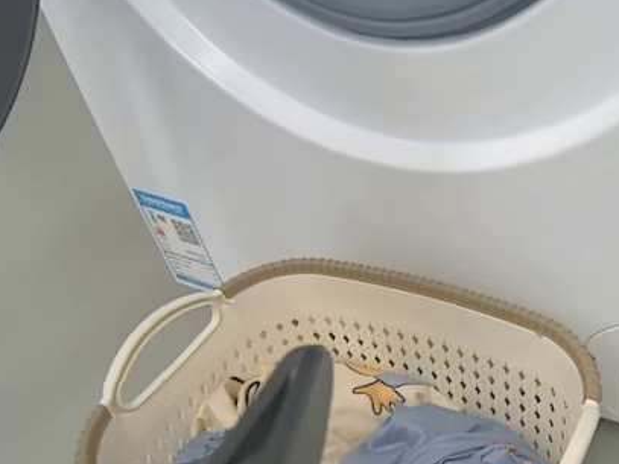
What distance separates the point at (140, 308) from the camera?

766 millimetres

Along the camera's optical axis, how much farther is the point at (422, 133) than the point at (522, 81)?

68 millimetres

Estimate depth: the point at (248, 361).

563 millimetres

How far into the scene is the point at (198, 180), counting from the camera?

627 millimetres

Is distance camera to the point at (8, 82) smaller than 700 millimetres? (yes/no)

yes

What distance separates the point at (387, 183) from the camera?

492 millimetres

Between the point at (387, 183) and the point at (8, 82), what's the distance?

235 millimetres

